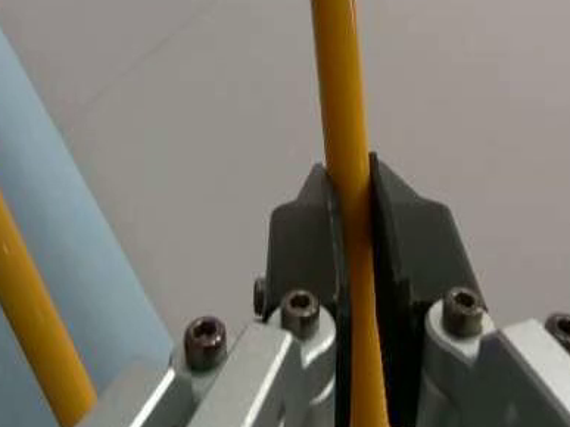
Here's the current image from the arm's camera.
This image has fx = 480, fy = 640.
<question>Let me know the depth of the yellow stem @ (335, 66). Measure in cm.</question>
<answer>11.4 cm</answer>
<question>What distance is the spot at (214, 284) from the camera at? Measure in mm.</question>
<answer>534 mm</answer>
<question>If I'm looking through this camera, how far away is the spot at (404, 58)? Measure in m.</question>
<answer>0.578 m</answer>
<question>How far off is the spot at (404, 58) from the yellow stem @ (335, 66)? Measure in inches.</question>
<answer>19.6 in</answer>
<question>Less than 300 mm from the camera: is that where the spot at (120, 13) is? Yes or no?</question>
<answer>No</answer>
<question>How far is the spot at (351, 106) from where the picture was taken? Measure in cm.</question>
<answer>11.5 cm</answer>
